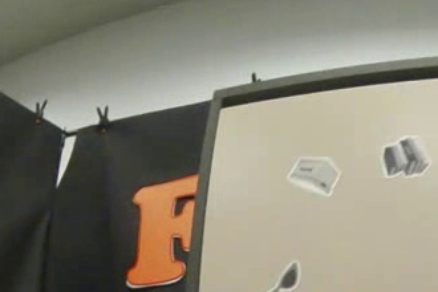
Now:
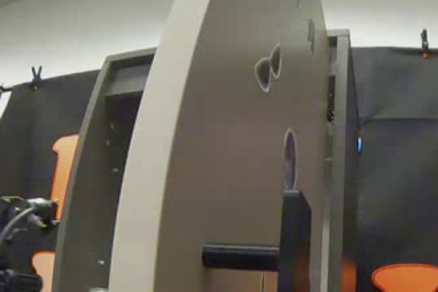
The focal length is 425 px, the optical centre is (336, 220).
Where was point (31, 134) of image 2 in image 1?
[105, 184]
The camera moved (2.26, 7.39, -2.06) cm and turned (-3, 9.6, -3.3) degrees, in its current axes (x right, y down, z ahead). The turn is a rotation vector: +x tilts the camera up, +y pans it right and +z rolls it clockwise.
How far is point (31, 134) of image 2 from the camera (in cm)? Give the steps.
Match in image 1: (105, 184)
Lens distortion: too large to triangulate
Depth ≈ 81.3 cm
